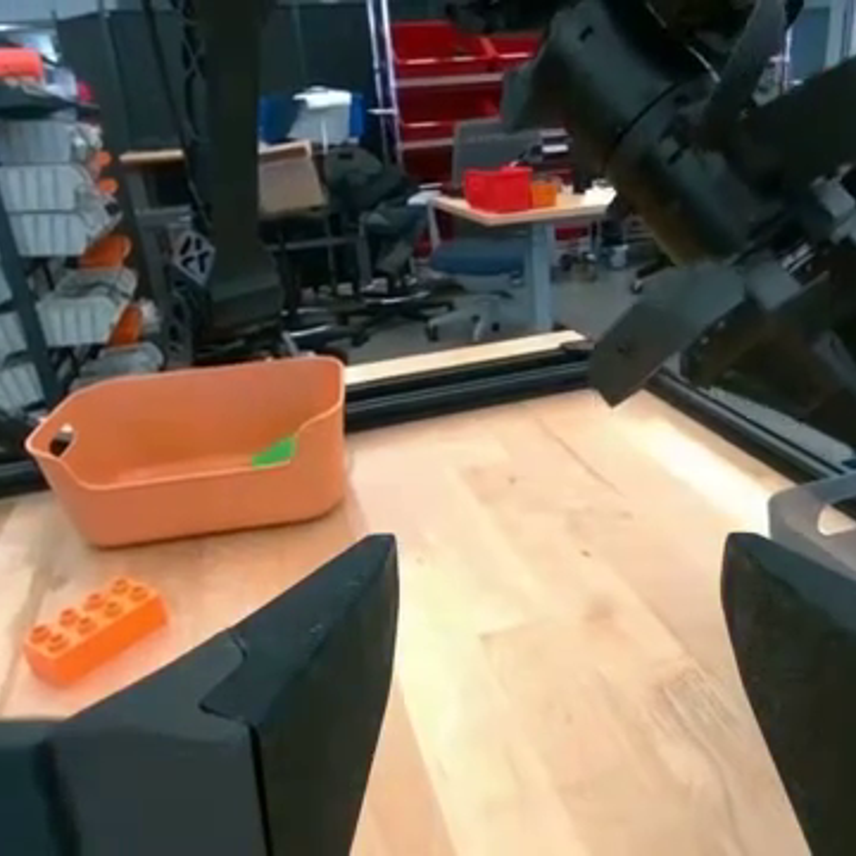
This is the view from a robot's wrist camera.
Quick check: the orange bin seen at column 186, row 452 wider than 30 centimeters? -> no
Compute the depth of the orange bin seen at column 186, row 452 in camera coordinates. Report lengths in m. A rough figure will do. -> 0.59 meters
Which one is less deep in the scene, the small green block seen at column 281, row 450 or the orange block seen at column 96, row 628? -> the orange block
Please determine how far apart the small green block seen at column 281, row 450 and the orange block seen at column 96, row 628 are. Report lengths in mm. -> 164 millimeters
